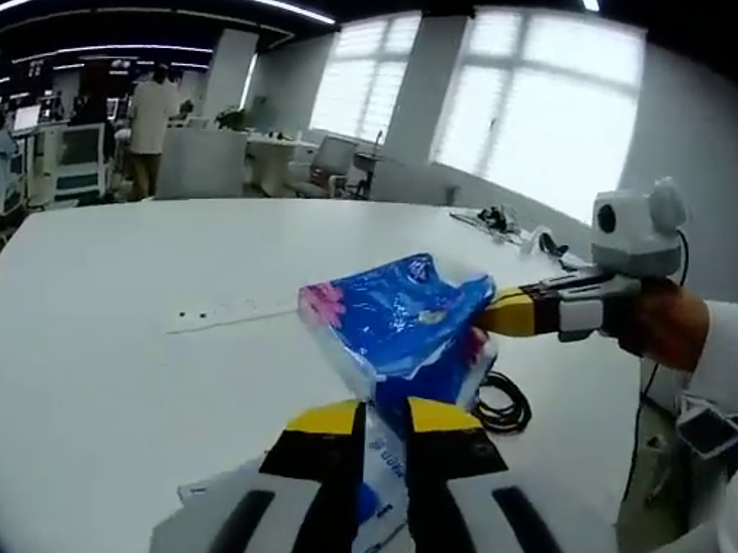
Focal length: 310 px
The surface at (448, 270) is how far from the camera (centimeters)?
79.0 centimeters
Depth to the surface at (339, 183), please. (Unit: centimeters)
279.7 centimeters
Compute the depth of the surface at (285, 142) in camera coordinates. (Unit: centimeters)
305.3 centimeters
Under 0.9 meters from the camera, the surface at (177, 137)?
no
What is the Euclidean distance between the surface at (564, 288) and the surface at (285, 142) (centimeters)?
337.9 centimeters
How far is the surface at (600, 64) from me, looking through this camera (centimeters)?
140.9 centimeters
